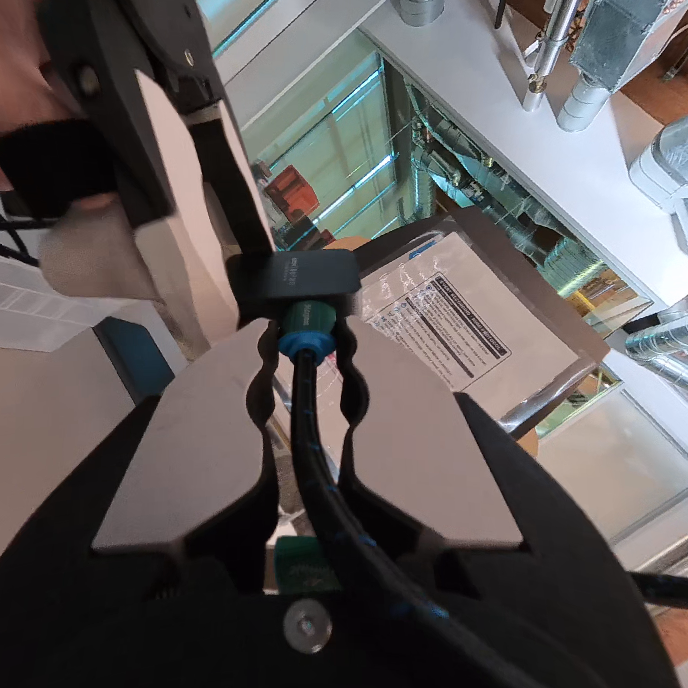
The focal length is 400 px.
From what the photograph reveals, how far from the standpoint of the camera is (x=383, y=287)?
489mm

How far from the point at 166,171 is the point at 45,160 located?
0.038 metres

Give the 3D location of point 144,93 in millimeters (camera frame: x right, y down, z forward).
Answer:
(-57, -71, 109)

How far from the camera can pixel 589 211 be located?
2659mm

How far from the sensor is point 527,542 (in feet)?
0.216

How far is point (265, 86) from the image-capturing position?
305.4cm

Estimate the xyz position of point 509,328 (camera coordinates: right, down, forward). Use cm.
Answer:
(18.4, -1.8, 47.9)

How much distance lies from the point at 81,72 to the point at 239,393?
0.091 meters

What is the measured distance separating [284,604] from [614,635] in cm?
4.3

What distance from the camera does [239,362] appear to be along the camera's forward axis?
0.339 ft

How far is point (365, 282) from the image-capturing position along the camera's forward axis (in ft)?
1.606

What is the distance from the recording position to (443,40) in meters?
2.987

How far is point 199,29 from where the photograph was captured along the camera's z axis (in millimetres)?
153

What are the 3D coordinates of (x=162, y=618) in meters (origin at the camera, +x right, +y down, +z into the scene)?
(-0.023, 0.035, 0.049)

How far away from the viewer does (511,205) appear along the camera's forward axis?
12.602 ft

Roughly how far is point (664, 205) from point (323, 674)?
322.2 centimetres
